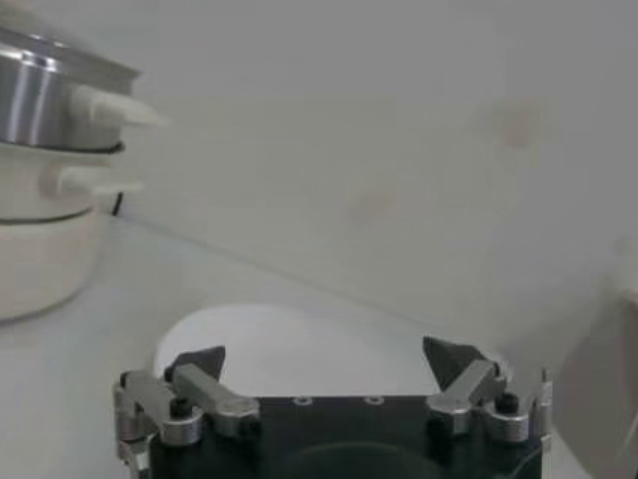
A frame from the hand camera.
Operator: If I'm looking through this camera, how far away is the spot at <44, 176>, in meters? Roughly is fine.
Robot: Roughly 0.35 m.
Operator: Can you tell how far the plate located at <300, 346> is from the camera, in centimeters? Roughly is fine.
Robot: I'd say 51 cm.
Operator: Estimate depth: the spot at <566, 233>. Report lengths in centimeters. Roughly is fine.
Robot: Maybe 74 cm.
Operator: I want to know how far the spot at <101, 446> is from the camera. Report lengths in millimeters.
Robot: 307 mm.
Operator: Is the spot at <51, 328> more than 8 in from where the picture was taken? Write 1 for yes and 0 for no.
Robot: 1
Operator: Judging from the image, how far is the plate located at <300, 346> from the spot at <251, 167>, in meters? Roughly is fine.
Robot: About 0.32 m.
